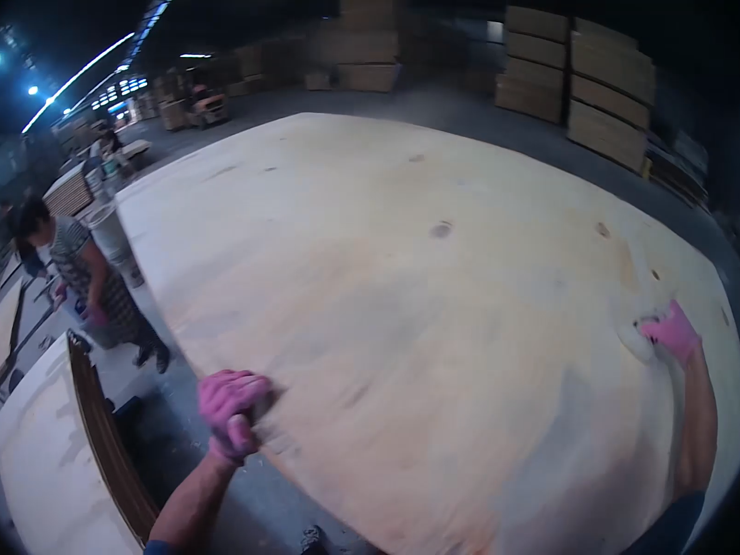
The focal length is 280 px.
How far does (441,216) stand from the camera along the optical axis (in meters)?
0.591

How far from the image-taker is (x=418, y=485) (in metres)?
0.238

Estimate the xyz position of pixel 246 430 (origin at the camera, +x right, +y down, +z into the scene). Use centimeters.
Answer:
(-13.5, 17.2, 26.2)

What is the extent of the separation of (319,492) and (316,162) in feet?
2.761

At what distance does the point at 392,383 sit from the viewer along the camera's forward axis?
0.332 meters

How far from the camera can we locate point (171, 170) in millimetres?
907

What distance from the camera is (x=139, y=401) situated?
129.3 centimetres

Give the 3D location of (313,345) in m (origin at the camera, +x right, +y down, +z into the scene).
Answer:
(-0.077, 0.095, 0.380)

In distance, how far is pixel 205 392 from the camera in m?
0.291

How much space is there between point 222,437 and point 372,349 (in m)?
0.229

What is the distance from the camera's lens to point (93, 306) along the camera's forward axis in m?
1.054

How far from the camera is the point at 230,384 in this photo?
299 millimetres

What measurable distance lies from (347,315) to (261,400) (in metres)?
0.177

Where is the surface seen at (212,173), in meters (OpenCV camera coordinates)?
(-0.547, -0.361, 0.831)

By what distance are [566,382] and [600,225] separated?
598 millimetres

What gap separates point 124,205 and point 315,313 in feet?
3.216

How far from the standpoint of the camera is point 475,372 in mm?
332
